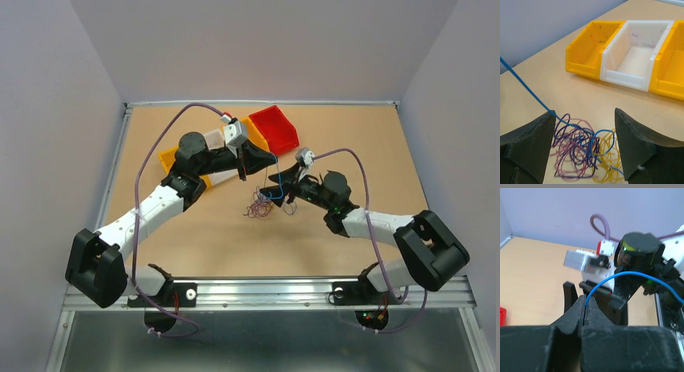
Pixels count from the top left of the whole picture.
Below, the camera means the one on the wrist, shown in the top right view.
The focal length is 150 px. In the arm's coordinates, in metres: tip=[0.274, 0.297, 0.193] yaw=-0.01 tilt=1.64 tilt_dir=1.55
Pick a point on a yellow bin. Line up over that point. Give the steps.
Yellow bin: at (593, 42)
Where the gripper would land: (614, 167)
Offset right in the image ≈ -0.019 m
Offset up in the image ≈ 0.372 m
Image right, in the arm's axes = (cos(yaw), sin(yaw)) = (cos(-0.01), sin(-0.01)) = (1.000, -0.010)
Image up, in the arm's axes = (-sin(yaw), cos(yaw)) = (0.010, 1.000)
Move = offset right × image right + offset up × image up = -0.019 × (1.000, -0.010) + 0.372 × (0.010, 1.000) = (-0.015, 0.372) m
Target = tip + move = (0.274, 0.297) + (-0.015, 0.372) = (0.259, 0.669) m
Length of the move = √((-0.015)² + 0.372²) = 0.372 m
Lined up to begin with (within 0.02 m)? 0.372 ≥ 0.02, so no
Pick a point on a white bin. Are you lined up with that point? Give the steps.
White bin: at (639, 50)
Where the gripper would land: (614, 167)
Offset right in the image ≈ 0.111 m
Offset up in the image ≈ 0.302 m
Image right, in the arm's axes = (cos(yaw), sin(yaw)) = (cos(-0.01), sin(-0.01)) = (1.000, -0.010)
Image up, in the arm's axes = (-sin(yaw), cos(yaw)) = (0.010, 1.000)
Move = offset right × image right + offset up × image up = 0.111 × (1.000, -0.010) + 0.302 × (0.010, 1.000) = (0.114, 0.301) m
Target = tip + move = (0.274, 0.297) + (0.114, 0.301) = (0.388, 0.598) m
Length of the move = √(0.114² + 0.301²) = 0.322 m
Lined up (within 0.02 m)? 0.322 ≥ 0.02, so no
